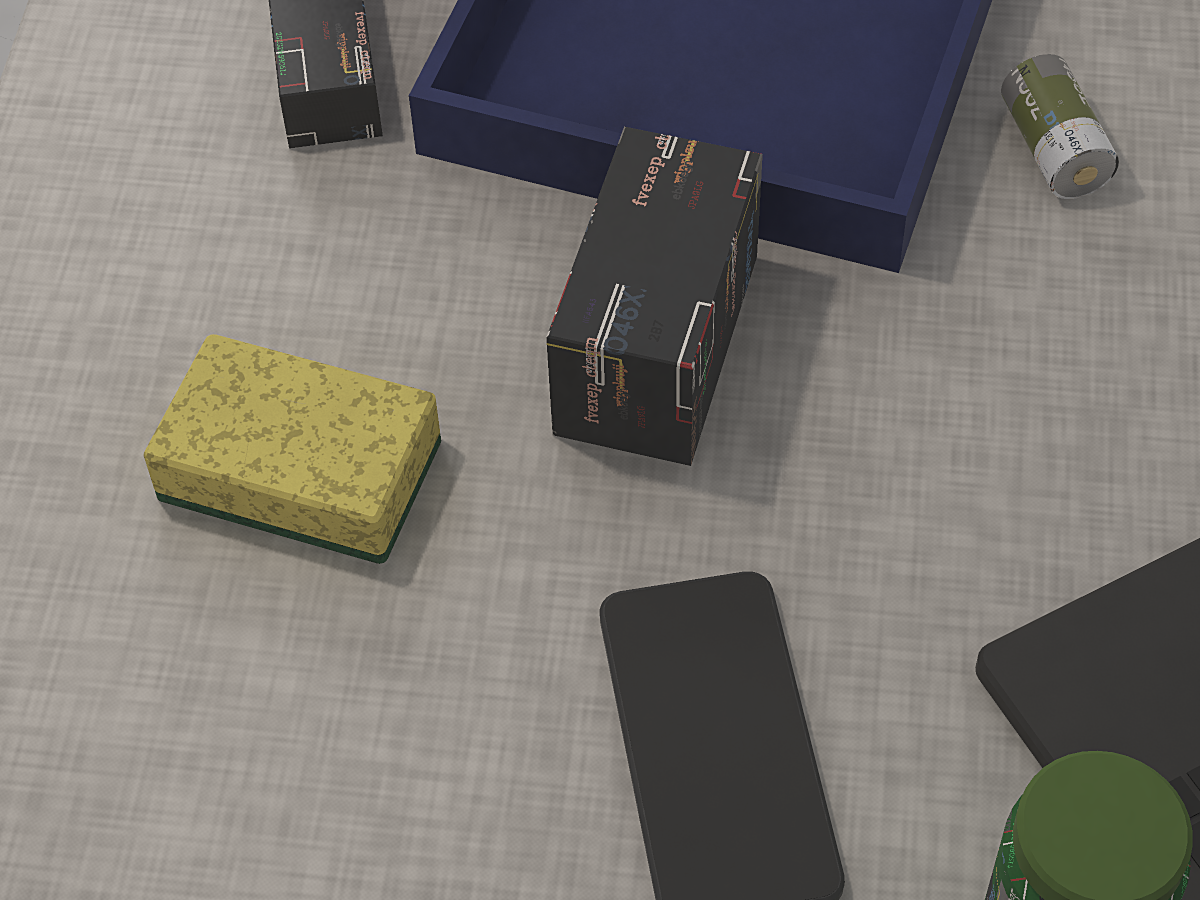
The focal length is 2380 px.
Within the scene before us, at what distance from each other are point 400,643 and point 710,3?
0.380 metres

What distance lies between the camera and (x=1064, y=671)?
0.937 metres

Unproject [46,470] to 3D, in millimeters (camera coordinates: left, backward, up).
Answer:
(236, -1016, -9)

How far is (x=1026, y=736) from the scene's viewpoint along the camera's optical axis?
92.6 cm

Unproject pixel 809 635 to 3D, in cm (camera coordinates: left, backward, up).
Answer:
(-8.5, -96.3, -7.5)

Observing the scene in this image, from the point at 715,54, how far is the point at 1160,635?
36.8cm

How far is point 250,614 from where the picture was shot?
3.194ft

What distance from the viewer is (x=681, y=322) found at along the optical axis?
0.965m

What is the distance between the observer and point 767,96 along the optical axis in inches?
44.29

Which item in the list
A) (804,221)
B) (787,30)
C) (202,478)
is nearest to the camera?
(202,478)

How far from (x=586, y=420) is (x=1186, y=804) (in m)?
0.289

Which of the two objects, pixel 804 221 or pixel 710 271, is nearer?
pixel 710 271

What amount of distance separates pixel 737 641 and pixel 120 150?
0.392m

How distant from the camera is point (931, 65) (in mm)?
1134

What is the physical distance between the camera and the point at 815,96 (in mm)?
1124

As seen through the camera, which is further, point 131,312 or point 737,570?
point 131,312

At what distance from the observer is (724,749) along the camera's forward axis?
36.43 inches
